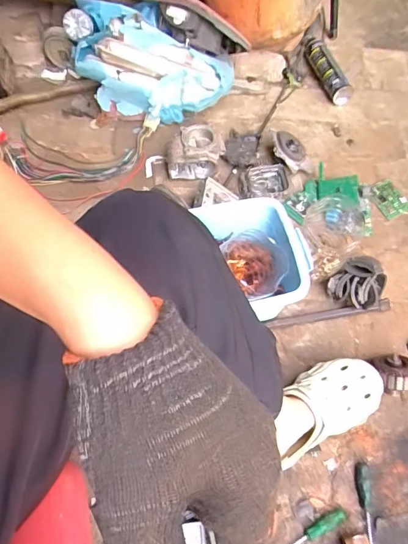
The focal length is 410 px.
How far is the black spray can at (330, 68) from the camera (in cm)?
102.4
